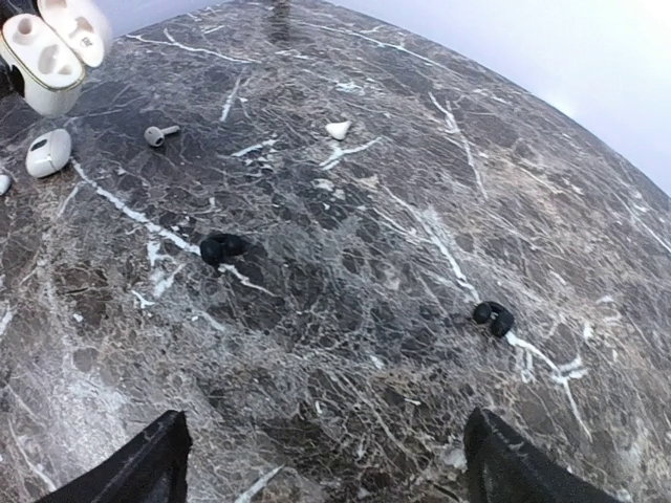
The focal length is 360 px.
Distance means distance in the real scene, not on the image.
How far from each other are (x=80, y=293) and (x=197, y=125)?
0.182 m

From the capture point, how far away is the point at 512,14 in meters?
0.393

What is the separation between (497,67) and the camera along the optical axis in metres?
0.463

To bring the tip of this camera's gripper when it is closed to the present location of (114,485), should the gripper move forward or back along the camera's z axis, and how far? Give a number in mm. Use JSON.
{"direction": "back", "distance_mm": 39}

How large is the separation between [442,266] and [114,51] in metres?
0.527

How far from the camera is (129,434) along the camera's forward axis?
0.151 m

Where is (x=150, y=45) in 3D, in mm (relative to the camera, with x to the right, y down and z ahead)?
(-252, -298, 418)

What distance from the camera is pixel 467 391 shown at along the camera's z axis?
0.180 metres

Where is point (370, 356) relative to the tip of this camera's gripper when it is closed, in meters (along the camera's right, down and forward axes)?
(0.024, 0.005, 0.096)

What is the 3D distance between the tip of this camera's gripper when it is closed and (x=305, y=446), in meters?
0.079

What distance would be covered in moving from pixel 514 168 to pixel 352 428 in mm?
272

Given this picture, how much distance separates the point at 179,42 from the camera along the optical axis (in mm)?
422

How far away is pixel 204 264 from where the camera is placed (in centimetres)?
21.5

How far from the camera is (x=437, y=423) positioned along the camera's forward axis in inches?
6.65

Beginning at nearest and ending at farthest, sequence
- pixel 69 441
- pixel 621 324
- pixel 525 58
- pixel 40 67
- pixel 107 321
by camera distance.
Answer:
pixel 40 67, pixel 69 441, pixel 107 321, pixel 621 324, pixel 525 58

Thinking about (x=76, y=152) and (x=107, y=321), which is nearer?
(x=107, y=321)

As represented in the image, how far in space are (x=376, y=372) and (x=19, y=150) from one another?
402mm

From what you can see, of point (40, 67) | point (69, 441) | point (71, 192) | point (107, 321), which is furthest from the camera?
point (71, 192)

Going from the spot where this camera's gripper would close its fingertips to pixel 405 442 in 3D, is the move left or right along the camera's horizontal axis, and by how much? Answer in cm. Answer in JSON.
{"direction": "right", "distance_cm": 4.0}

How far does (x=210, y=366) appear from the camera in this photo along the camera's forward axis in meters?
0.179

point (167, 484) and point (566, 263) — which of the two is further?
point (566, 263)

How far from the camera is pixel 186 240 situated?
8.86 inches

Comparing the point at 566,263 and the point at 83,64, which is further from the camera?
the point at 566,263

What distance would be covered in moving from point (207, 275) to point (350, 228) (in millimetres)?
99

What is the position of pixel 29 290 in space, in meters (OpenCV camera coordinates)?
(-0.204, 0.026, 0.189)

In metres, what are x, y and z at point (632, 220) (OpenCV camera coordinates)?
(0.326, -0.034, 0.284)

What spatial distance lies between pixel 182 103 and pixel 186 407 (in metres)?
0.288
